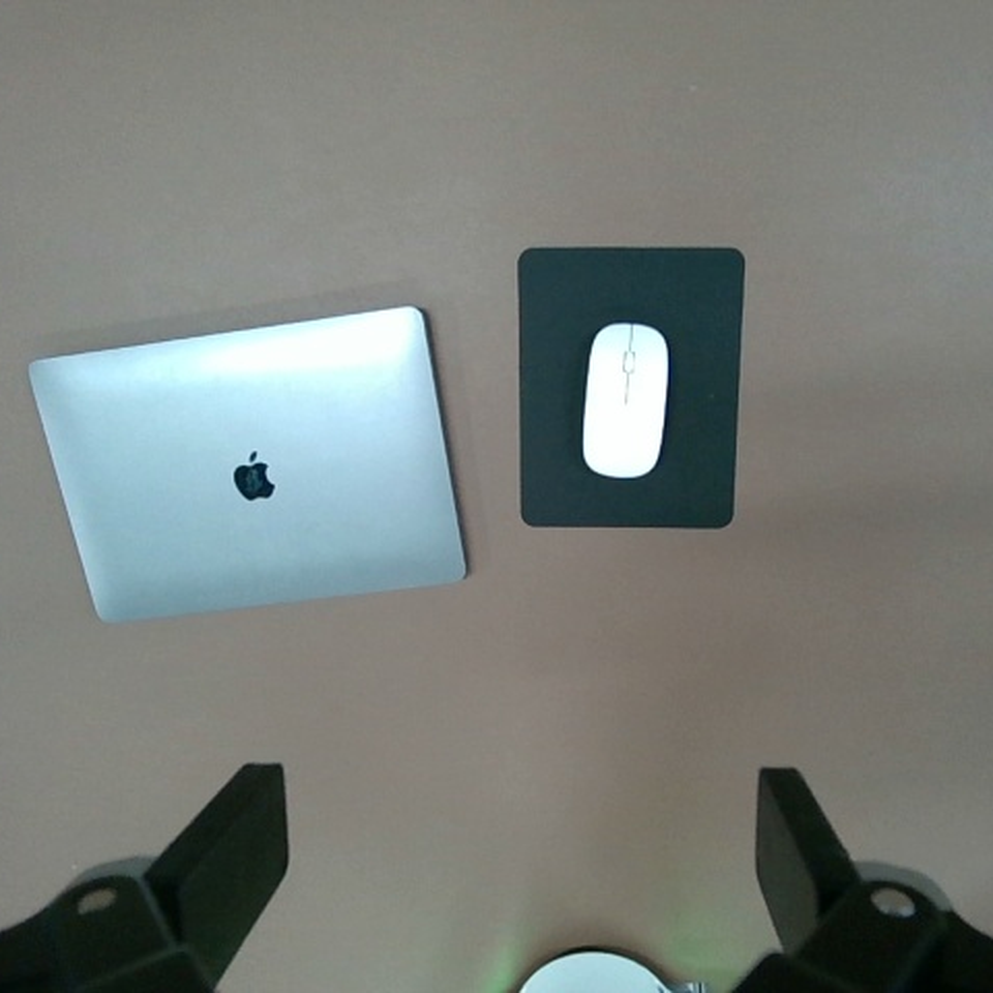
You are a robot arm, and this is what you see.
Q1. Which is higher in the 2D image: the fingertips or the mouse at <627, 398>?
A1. the mouse at <627, 398>

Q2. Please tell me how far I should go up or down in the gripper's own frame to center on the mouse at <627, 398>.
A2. 4.0 inches up

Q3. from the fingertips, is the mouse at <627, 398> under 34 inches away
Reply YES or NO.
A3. YES

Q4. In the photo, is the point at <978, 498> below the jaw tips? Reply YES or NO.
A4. NO

